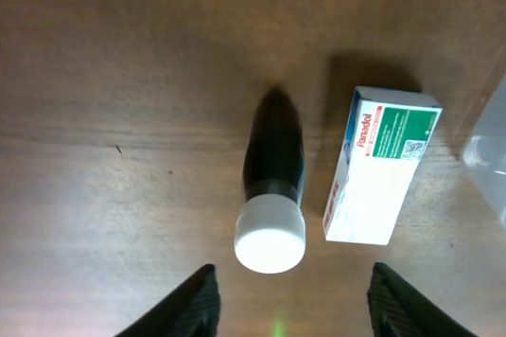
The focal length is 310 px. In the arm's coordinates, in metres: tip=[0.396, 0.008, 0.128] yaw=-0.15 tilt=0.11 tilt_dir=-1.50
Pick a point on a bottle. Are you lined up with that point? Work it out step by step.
Bottle: pixel (272, 185)
Going straight down, the gripper lands at: (292, 173)
Gap right in the picture ~ -0.009 m
Gap up in the picture ~ -0.001 m
Picture right, in the arm's axes = (cos(yaw), sin(yaw)) = (cos(-0.15), sin(-0.15)) = (0.989, -0.149)
Picture up, in the arm's axes = (-sin(yaw), cos(yaw)) = (0.149, 0.989)
Move = gap right * picture right + gap up * picture up = -0.009 * (0.989, -0.149) + (-0.001) * (0.149, 0.989) = (-0.009, 0.000) m
New position = tip + move = (0.396, 0.008) + (-0.009, 0.000) = (0.387, 0.008) m
Distance to move = sqrt((-0.009)**2 + 0.000**2) = 0.009 m
Lined up (within 0.02 m)? 0.009 < 0.02, so yes
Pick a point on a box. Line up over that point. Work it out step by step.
Box: pixel (381, 163)
Going straight down, the gripper lands at: (292, 173)
Gap right in the picture ~ 0.059 m
Gap up in the picture ~ -0.022 m (measured in the arm's xy plane; from this camera angle, the point appears above the landing spot)
Picture right, in the arm's axes = (cos(yaw), sin(yaw)) = (cos(-0.15), sin(-0.15)) = (0.989, -0.149)
Picture up, in the arm's axes = (-sin(yaw), cos(yaw)) = (0.149, 0.989)
Move = gap right * picture right + gap up * picture up = 0.059 * (0.989, -0.149) + (-0.022) * (0.149, 0.989) = (0.055, -0.031) m
New position = tip + move = (0.396, 0.008) + (0.055, -0.031) = (0.451, -0.023) m
Distance to move = sqrt(0.055**2 + (-0.031)**2) = 0.063 m
Lined up before moving (within 0.02 m)? 0.063 >= 0.02, so no
